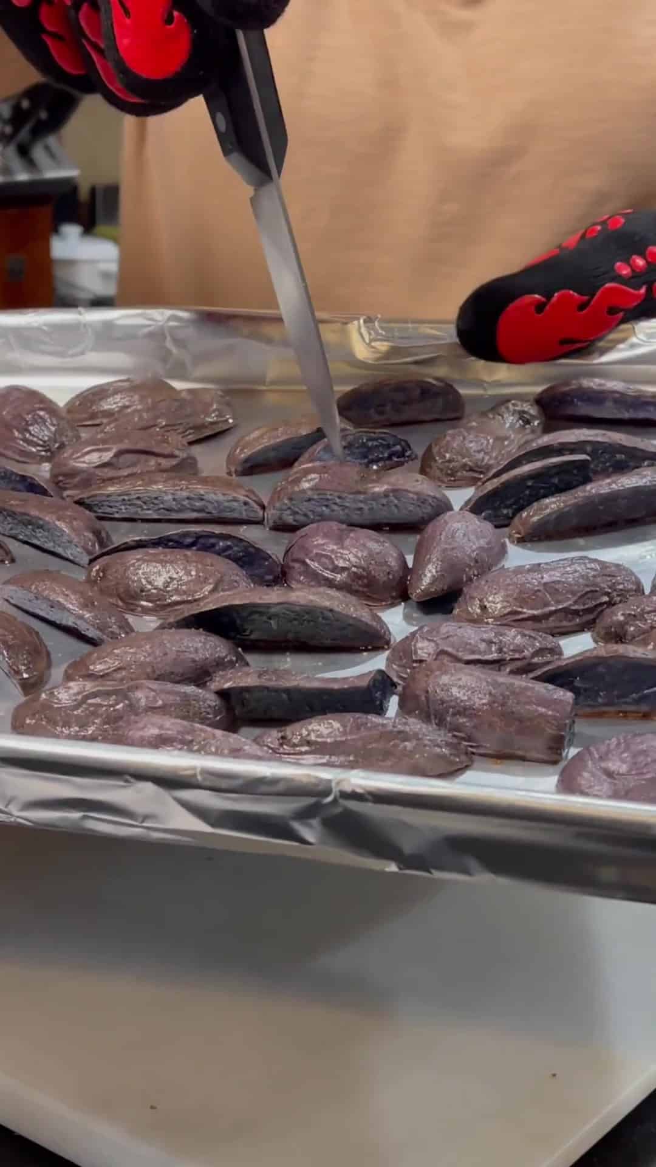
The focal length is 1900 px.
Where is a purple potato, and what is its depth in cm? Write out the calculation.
Position in the image: (290, 620)
Edge pixels: (180, 612), (387, 629)
Size in pixels = √((387 − 180)² + (629 − 612)²) = 208 px
Real size ≈ 6.4 cm
Distance from the camera = focal length × real size / size in pixels = 1900 × 6.4 / 208 = 58.5 cm
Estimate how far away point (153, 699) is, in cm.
54.3
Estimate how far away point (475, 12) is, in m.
0.796
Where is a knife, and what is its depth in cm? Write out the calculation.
Position in the image: (260, 172)
Edge pixels: (232, 35), (338, 455)
Size in pixels = √((338 − 232)² + (455 − 35)²) = 433 px
Real size ≈ 14.4 cm
Distance from the camera = focal length × real size / size in pixels = 1900 × 14.4 / 433 = 63.2 cm
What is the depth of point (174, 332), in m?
0.816
